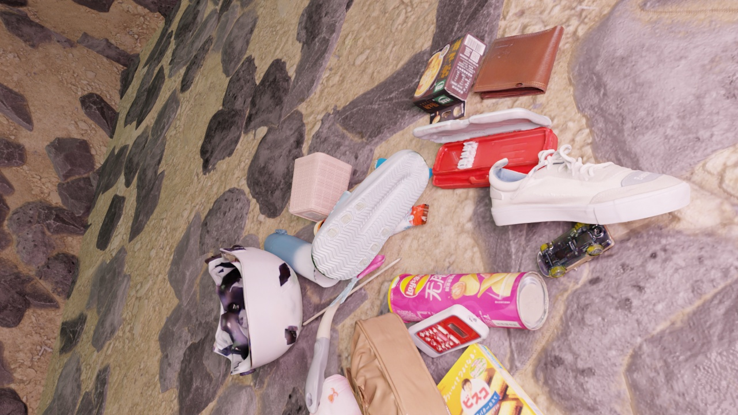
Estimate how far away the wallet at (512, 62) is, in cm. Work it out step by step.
Opposite edges: (472, 91), (562, 26)
Real size across the view ~ 16.6 cm
Apparent size = sqrt((562 - 472)**2 + (91 - 26)**2) = 111 px
Focal length ~ 530 px
Distance from the camera = focal length * real size / apparent size = 530 * 16.6 / 111 = 79.3 cm
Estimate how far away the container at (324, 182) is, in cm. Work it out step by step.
Opposite edges: (326, 154), (310, 220)
Real size across the view ~ 13.3 cm
Apparent size = sqrt((326 - 310)**2 + (220 - 154)**2) = 68 px
Distance from the camera = focal length * real size / apparent size = 530 * 13.3 / 68 = 103.7 cm
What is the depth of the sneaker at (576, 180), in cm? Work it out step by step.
Opposite edges: (489, 188), (689, 185)
Real size across the view ~ 23.1 cm
Apparent size = sqrt((689 - 489)**2 + (188 - 185)**2) = 200 px
Distance from the camera = focal length * real size / apparent size = 530 * 23.1 / 200 = 61.2 cm
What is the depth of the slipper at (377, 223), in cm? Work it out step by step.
Opposite edges: (417, 152), (321, 274)
Real size across the view ~ 24.7 cm
Apparent size = sqrt((417 - 321)**2 + (274 - 152)**2) = 155 px
Distance from the camera = focal length * real size / apparent size = 530 * 24.7 / 155 = 84.5 cm
